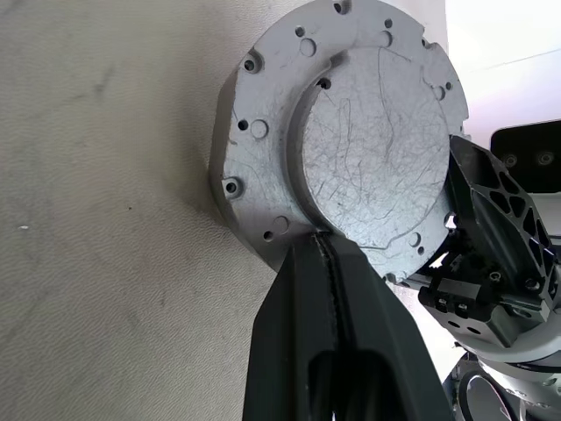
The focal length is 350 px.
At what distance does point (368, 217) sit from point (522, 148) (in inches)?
3.82

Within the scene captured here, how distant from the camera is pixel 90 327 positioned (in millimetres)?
97

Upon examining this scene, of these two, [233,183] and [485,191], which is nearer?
[233,183]

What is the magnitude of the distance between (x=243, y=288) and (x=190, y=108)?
0.08 m

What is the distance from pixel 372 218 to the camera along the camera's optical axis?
10.3cm

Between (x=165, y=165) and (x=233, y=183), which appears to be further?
(x=165, y=165)

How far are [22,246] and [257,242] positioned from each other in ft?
0.19

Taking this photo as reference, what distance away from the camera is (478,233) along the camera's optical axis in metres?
0.12

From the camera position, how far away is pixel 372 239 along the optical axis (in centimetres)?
10.4

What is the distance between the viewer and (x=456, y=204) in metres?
0.12

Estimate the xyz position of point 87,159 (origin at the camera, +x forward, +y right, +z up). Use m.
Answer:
(0.098, -0.055, 0.015)

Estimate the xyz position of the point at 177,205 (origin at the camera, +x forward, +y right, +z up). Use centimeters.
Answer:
(12.3, -3.7, 0.3)

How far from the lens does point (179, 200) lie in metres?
0.12

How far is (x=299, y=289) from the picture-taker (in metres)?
0.07

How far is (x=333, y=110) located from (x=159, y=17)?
0.243ft

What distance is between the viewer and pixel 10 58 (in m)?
0.08

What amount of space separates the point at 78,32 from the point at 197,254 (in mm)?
79

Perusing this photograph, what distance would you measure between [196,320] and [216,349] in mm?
17

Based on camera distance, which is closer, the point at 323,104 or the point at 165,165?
the point at 323,104

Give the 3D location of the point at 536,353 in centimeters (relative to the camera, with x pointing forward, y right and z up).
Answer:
(14.7, 11.0, -6.1)

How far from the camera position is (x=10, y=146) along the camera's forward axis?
0.08 meters
